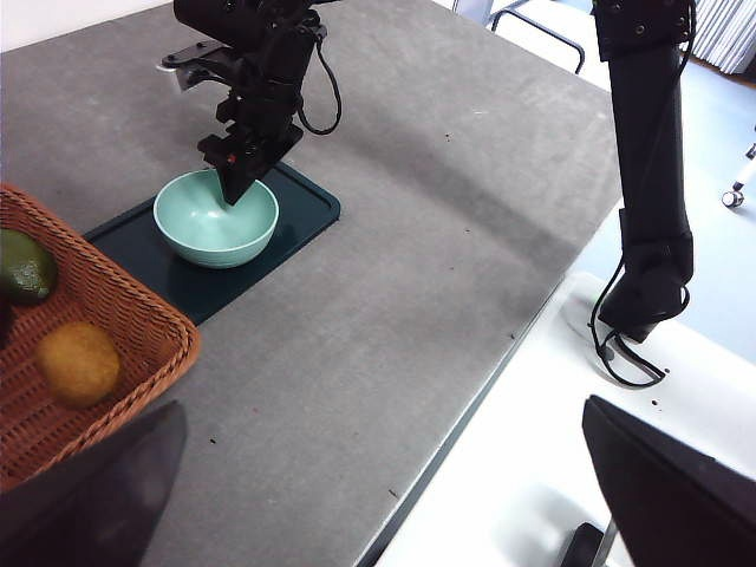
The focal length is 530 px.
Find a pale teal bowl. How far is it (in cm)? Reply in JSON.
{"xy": [215, 217], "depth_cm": 59.8}
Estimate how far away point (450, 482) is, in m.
0.47
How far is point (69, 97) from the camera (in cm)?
70.2
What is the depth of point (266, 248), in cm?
59.7
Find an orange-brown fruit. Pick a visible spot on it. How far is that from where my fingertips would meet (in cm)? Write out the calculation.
Where the fingertips would meet: at (391, 413), depth ~ 12.3 cm
Orange-brown fruit: at (78, 365), depth ~ 41.9 cm
Ahead = object depth - fingertip depth = 41.9 - 12.3 = 29.6 cm
Right of the fingertips ~ -24.1 cm
Down from the fingertips ~ 3.4 cm
Distance = sqrt(ahead**2 + right**2 + down**2) = sqrt(29.6**2 + (-24.1)**2 + 3.4**2) = 38.3 cm
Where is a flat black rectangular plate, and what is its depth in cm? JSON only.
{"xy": [301, 204], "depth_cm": 65.1}
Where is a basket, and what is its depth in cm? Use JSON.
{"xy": [108, 320], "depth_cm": 48.7}
